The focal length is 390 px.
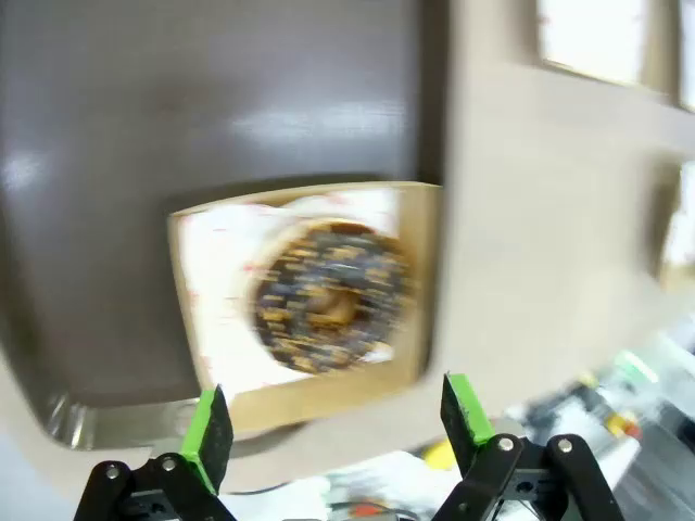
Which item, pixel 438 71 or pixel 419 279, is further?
pixel 419 279

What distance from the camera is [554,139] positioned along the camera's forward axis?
0.848 ft

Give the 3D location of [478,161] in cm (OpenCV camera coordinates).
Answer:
(8.8, -7.0, 24.8)

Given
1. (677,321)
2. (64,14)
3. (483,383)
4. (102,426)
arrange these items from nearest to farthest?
(64,14) → (102,426) → (483,383) → (677,321)

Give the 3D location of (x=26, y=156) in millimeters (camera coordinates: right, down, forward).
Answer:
(-182, -62, 164)

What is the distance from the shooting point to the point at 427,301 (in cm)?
24.1

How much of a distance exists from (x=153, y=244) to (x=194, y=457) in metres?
0.149

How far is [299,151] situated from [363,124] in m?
0.040

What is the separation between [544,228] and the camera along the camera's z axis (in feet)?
0.946

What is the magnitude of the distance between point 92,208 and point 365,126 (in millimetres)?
163

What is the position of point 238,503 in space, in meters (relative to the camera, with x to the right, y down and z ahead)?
(-0.135, 0.296, 0.415)

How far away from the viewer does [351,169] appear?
0.222 metres

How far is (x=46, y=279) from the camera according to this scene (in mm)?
192

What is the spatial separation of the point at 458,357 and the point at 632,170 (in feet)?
0.804

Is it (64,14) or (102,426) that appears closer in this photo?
(64,14)

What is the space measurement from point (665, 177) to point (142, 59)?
1.569ft

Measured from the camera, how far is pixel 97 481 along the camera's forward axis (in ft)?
0.242

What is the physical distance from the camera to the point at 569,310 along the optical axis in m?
0.341

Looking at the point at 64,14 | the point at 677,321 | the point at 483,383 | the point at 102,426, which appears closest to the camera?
the point at 64,14

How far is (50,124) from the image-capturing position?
0.163m

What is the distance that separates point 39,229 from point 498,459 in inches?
9.88

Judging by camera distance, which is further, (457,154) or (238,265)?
(457,154)

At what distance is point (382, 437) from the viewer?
0.326m
